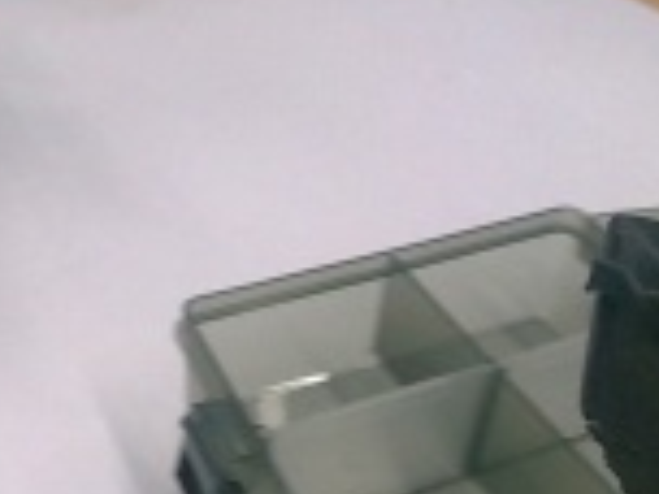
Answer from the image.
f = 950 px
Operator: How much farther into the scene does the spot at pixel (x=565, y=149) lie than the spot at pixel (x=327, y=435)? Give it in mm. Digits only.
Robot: 192
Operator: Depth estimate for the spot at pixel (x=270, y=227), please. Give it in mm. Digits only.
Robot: 352
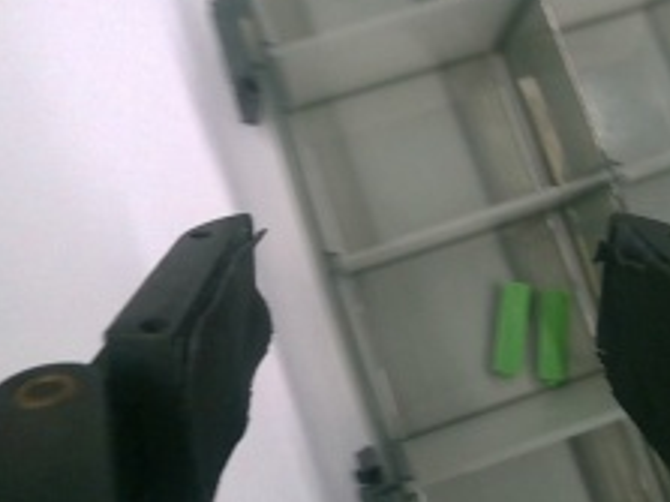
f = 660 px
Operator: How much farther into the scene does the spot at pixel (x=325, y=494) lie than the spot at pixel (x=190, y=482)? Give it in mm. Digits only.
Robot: 102
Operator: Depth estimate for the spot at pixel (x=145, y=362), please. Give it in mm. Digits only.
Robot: 68
